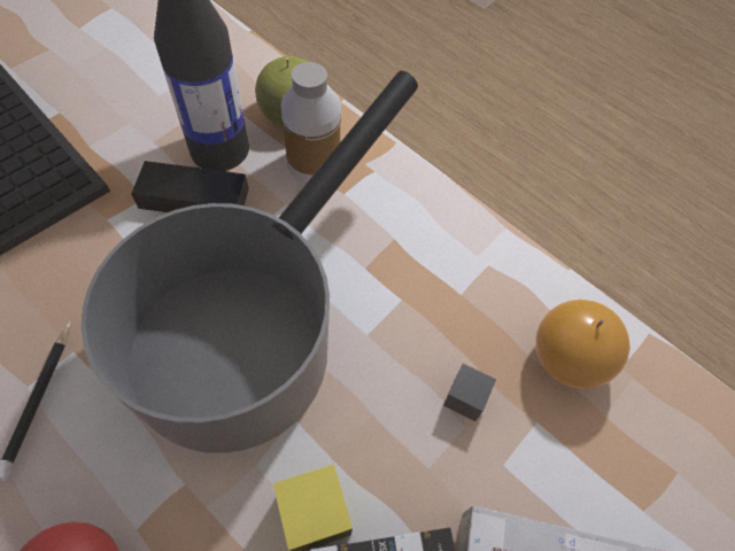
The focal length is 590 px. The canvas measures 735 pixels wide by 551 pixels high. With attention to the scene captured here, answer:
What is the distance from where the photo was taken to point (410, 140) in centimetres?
166.9

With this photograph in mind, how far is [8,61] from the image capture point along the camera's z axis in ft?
2.13

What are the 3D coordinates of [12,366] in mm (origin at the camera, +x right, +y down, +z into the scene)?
(-289, 74, 481)

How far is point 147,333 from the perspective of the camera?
19.54 inches

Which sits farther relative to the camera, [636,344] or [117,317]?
[636,344]

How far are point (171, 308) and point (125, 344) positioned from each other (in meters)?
0.05

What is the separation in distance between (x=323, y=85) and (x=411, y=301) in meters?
0.20

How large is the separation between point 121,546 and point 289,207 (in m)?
0.27

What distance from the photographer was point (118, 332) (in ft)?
1.51

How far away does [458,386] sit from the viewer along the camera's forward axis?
46.1cm

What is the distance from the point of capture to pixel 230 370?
19.05 inches

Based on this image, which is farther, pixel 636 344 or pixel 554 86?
pixel 554 86

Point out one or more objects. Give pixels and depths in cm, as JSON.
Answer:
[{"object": "pot", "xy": [224, 309], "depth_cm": 51.1}, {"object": "cube", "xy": [470, 393], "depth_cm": 45.8}, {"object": "pencil", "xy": [32, 405], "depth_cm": 45.7}, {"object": "block", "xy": [186, 187], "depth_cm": 54.7}]

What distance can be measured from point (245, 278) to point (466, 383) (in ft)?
0.70

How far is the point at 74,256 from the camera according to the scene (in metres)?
0.53

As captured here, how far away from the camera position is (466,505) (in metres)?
0.45

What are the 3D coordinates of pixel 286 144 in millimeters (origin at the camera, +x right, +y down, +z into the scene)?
(-76, -124, 557)

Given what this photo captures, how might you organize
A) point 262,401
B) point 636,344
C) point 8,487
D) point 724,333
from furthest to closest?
1. point 724,333
2. point 636,344
3. point 8,487
4. point 262,401
